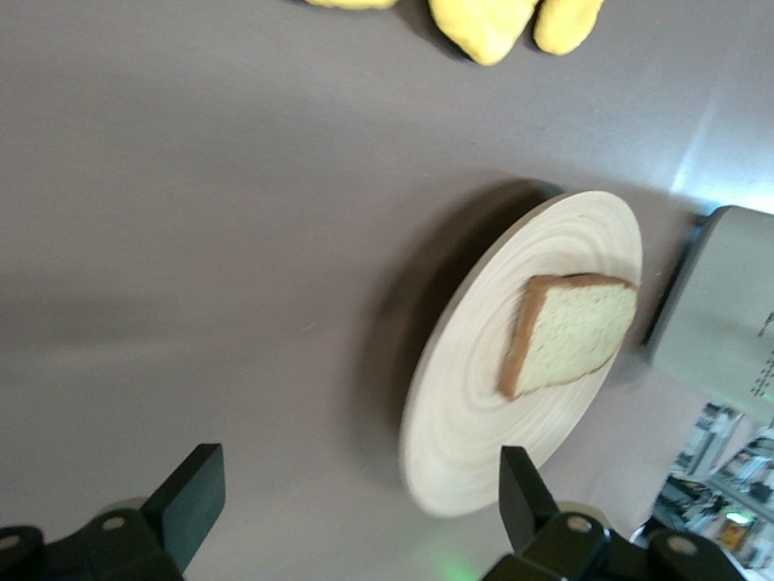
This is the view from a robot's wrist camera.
If you want to line up with the plate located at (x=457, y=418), is it a left or a right move?
Answer:
Should be right.
Going 39cm along the direction the fingers point: short of the slice located at (x=576, y=317) still? (Y/N)
Answer:
N
Give the vertical distance between the gripper's pointing direction and the slice located at (x=576, y=317) in the hand-mounted camera view. Round it.
Answer:
The slice located at (x=576, y=317) is 2cm up.
